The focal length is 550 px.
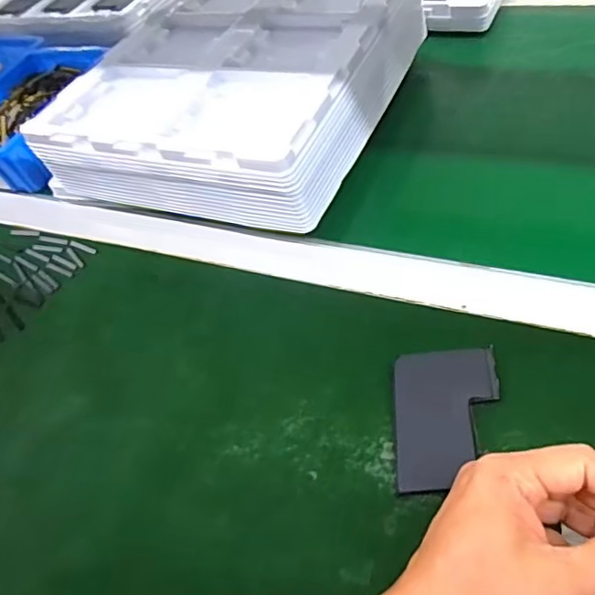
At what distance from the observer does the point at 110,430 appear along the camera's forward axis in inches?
16.30

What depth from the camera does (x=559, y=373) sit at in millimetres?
341

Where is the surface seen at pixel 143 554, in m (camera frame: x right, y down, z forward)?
(-0.086, 0.146, 0.361)

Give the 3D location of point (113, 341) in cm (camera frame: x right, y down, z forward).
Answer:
(-13.8, 3.1, 46.2)

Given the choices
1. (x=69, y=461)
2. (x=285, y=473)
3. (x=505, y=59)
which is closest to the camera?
(x=285, y=473)

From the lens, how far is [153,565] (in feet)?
1.164

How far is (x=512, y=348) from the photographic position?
35.7cm

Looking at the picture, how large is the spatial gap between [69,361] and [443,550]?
32.3 cm

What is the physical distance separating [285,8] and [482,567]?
0.513m

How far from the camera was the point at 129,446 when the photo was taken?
401 millimetres

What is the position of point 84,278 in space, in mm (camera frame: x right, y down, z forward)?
(-180, -20, 510)

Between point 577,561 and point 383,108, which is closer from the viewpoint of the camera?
point 577,561

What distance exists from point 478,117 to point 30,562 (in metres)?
0.486

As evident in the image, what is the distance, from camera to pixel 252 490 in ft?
1.188

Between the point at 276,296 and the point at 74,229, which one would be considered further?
the point at 74,229

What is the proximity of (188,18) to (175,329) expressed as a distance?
34.1cm

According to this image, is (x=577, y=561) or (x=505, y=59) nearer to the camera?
(x=577, y=561)

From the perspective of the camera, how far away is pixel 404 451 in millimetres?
340

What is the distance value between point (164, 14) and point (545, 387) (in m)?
0.533

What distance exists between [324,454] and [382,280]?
0.451ft

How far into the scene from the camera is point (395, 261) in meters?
0.437

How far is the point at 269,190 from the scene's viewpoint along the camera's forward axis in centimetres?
41.3

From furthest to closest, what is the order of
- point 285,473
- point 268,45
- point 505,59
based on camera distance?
point 505,59 > point 268,45 > point 285,473
